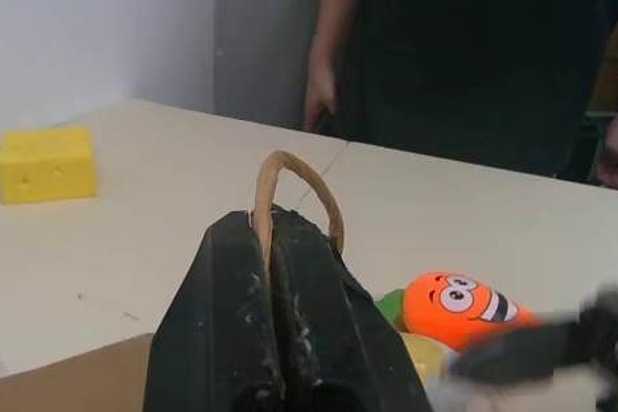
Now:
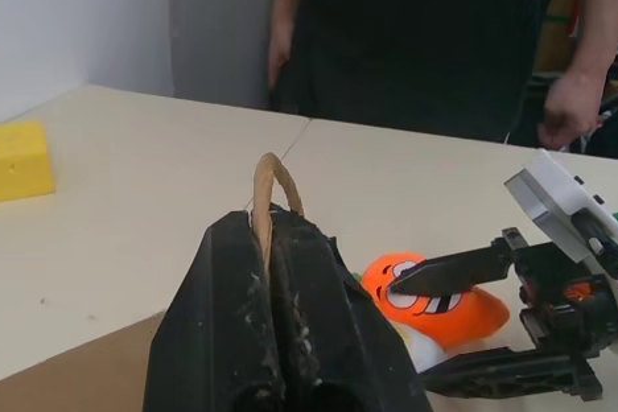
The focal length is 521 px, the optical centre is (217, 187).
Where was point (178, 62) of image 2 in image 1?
[220, 82]
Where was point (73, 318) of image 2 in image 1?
[108, 314]
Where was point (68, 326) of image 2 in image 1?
[102, 321]
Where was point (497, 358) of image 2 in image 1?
moved
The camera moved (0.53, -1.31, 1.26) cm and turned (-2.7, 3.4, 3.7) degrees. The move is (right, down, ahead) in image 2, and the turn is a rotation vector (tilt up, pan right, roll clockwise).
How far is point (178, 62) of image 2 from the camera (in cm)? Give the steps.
In image 1: (220, 82)
Lens distortion: small
Corrected for the turn = (220, 82) rotated by (2.7, -3.4, -3.7) degrees = (181, 57)
Shift in y = 57 − 62 = -5 px, too small to triangulate
Depth ≈ 111.8 cm
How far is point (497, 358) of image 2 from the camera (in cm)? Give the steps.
In image 1: it moved, so can't triangulate
Depth ≈ 25.0 cm
